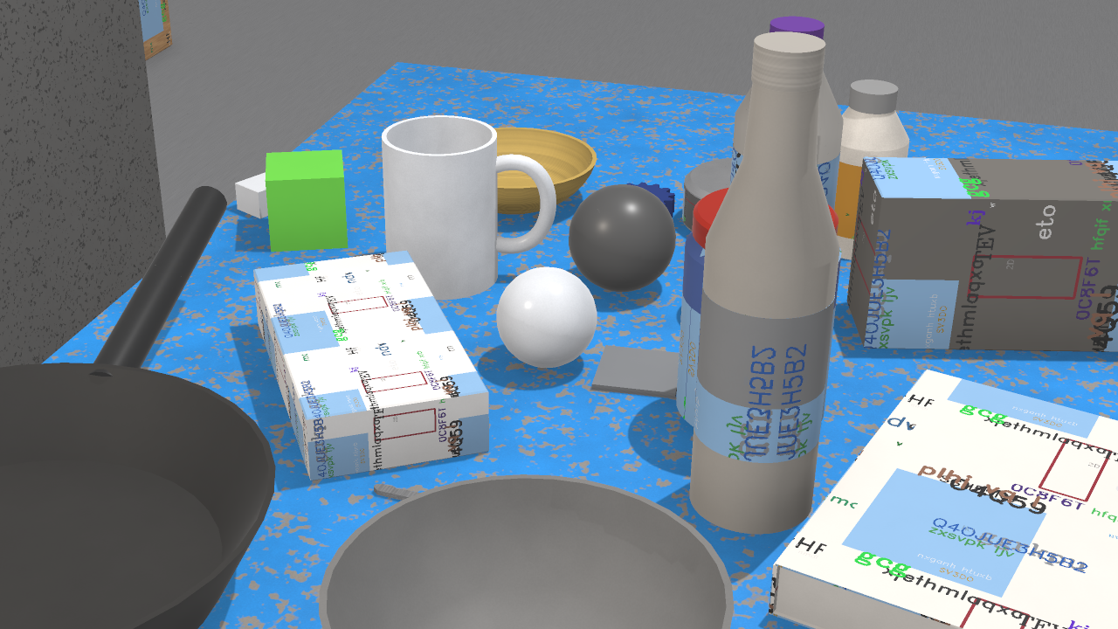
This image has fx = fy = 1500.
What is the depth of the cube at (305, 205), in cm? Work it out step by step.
Physical span ≈ 6.7 cm
Edge pixels: (303, 151), (308, 249)
Span in the image = √((308 − 303)² + (249 − 151)²) = 98 px
Distance = focal length × physical span ÷ span in the image = 1500 × 6.7 ÷ 98 = 102.6 cm
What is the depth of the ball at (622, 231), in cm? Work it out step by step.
Physical span ≈ 6.5 cm
Edge pixels: (622, 184), (622, 291)
Span in the image = 291 − 184 = 107 px
Distance = focal length × physical span ÷ span in the image = 1500 × 6.5 ÷ 107 = 91.1 cm
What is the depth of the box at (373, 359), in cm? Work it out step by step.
Physical span ≈ 10.0 cm
Edge pixels: (276, 376), (461, 345)
Span in the image = √((461 − 276)² + (376 − 345)²) = 188 px
Distance = focal length × physical span ÷ span in the image = 1500 × 10.0 ÷ 188 = 79.8 cm
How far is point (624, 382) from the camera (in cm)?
83.3
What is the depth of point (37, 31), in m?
1.252
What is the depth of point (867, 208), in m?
0.874
